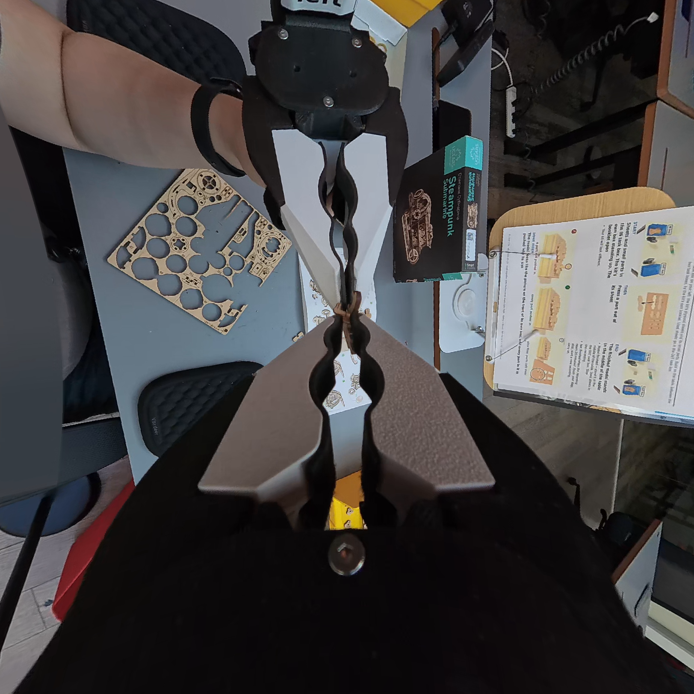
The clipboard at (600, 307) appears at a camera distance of 18 inches.
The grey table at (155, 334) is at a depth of 16 inches.
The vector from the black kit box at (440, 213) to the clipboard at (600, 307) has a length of 11 inches.
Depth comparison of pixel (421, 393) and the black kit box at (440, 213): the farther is the black kit box at (440, 213).
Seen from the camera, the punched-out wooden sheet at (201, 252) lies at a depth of 17 inches.
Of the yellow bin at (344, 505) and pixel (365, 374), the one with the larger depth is the yellow bin at (344, 505).
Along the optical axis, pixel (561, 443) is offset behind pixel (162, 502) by 105 inches.
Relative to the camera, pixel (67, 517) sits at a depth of 38 inches.
